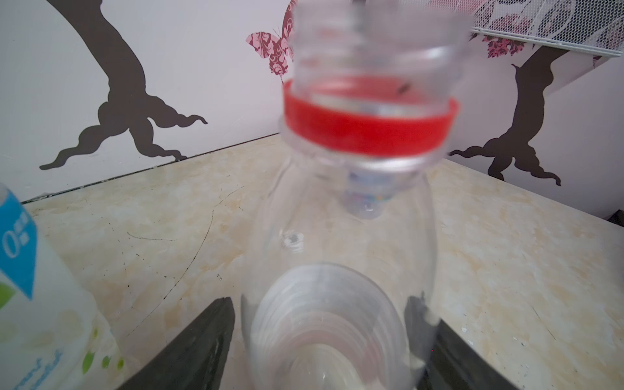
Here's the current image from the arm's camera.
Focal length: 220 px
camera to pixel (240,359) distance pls About 7.2 inches
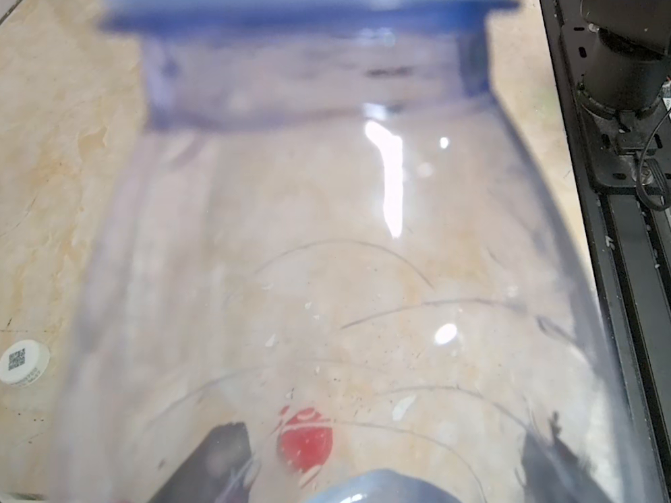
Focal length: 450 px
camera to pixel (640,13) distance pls About 10.9 inches
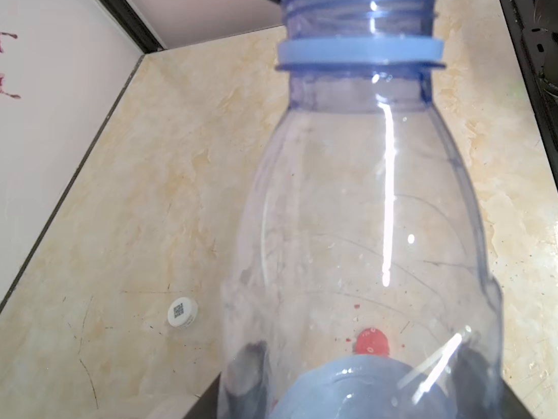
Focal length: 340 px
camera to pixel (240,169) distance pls About 19.8 inches
